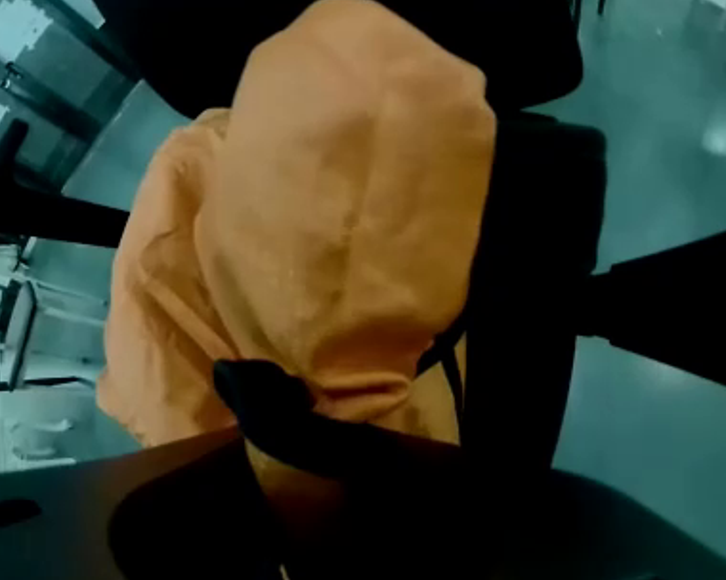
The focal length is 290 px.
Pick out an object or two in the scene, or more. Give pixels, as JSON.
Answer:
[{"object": "bag", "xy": [306, 218]}]

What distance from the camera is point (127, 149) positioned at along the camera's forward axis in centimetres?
159.2

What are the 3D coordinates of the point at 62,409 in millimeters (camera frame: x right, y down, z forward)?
(-1403, 606, 867)

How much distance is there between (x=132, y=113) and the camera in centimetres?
174.4

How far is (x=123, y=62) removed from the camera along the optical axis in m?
1.655

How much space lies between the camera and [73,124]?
5.391ft

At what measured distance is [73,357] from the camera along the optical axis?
0.922 meters

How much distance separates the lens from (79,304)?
0.884 metres

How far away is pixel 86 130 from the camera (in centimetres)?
178.0

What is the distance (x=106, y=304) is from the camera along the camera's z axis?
103.2cm

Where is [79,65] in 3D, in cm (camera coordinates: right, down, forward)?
(-243.3, -205.2, 136.6)
